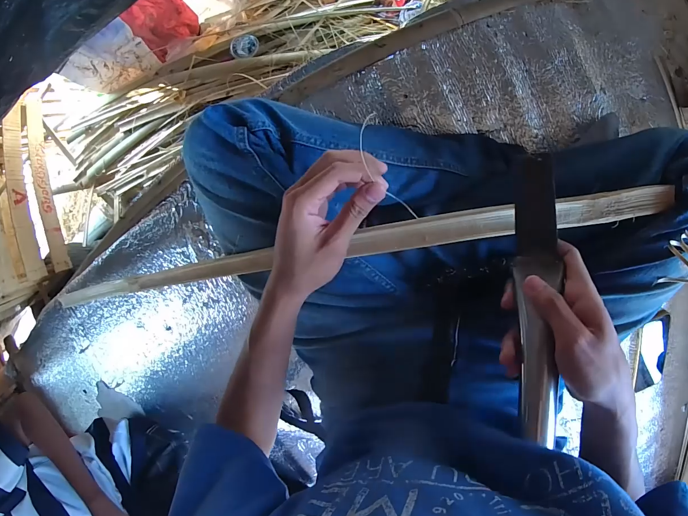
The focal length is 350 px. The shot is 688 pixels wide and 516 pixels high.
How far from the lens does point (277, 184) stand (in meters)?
0.335

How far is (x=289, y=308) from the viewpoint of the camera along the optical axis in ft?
0.970

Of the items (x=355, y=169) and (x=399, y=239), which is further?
(x=399, y=239)

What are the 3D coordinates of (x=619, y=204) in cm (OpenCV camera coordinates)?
(23.1, -4.8, 22.5)

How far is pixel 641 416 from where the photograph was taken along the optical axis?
1.447 feet

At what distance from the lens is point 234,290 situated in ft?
1.668

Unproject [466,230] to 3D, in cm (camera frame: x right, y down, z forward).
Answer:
(10.4, -2.4, 28.4)

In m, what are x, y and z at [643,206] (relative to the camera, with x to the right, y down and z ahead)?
(0.254, -0.047, 0.215)

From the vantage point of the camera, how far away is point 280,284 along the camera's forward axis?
0.287 m

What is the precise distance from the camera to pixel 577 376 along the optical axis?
18.2 centimetres

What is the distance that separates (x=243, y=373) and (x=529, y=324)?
26.4 cm

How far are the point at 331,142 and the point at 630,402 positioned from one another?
362 mm

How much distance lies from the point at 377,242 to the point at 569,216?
0.170 meters

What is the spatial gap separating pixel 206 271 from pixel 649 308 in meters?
0.493

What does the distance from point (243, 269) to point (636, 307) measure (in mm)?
421

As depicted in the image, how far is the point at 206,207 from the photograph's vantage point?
360 millimetres

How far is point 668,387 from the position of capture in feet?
1.384

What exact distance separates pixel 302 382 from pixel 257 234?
284mm

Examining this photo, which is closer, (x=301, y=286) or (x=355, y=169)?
(x=355, y=169)

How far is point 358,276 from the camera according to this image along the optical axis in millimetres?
366
